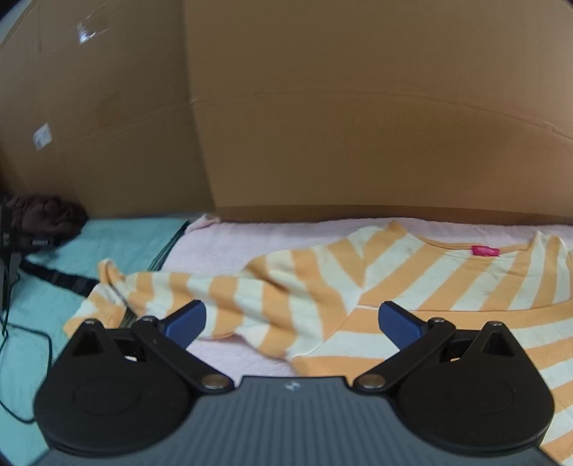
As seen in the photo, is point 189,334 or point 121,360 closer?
point 121,360

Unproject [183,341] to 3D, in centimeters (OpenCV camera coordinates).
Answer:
(-5.0, 4.6, 10.7)

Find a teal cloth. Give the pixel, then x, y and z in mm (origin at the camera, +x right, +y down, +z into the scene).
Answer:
(107,240), at (-275, 2, 327)

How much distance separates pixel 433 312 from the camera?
0.186 metres

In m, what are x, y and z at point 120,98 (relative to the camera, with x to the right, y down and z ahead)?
(-0.246, -0.200, 0.280)

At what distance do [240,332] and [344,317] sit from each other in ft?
0.266

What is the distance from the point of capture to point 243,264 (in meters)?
0.255

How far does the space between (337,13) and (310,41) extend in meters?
0.042

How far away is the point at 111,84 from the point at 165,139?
0.128m

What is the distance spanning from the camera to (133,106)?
29.1cm

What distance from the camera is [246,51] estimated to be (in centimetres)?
21.6

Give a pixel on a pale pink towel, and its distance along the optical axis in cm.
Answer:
(229,247), 27.8 cm

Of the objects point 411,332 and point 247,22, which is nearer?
point 411,332

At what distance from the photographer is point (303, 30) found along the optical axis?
0.201 m

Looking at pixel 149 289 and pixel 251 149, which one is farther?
pixel 251 149

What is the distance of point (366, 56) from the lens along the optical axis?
0.705 feet

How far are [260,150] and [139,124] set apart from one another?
19.2 centimetres

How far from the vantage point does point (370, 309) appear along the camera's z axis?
7.92 inches

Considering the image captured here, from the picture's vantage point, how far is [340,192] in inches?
12.75

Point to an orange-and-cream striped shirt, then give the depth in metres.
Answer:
[412, 283], 0.213 metres
